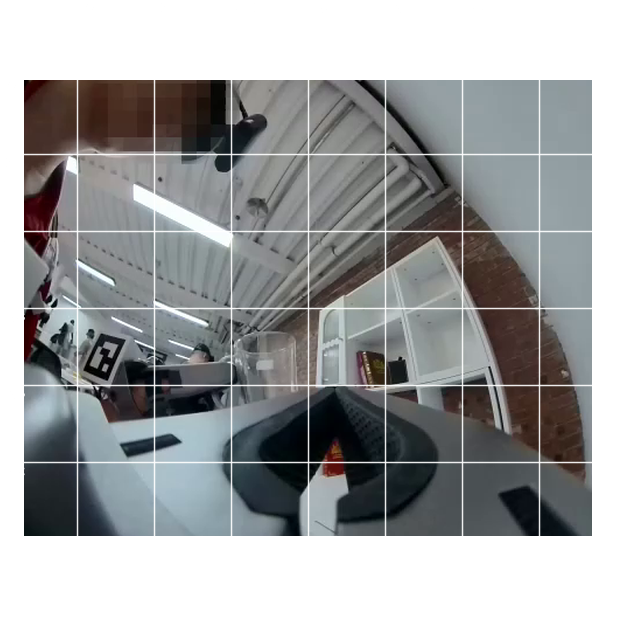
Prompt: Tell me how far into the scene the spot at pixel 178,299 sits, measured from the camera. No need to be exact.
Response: 3.5 metres.

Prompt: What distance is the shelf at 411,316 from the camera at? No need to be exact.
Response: 0.8 metres.

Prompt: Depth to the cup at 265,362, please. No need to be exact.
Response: 0.2 metres.

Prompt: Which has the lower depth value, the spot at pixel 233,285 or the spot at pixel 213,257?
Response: The spot at pixel 213,257.

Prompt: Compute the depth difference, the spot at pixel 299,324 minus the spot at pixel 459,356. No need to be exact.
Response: 1.9 metres.

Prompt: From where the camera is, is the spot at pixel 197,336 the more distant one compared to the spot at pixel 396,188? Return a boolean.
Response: True

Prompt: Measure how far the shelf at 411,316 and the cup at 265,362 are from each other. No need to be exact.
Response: 0.8 metres.

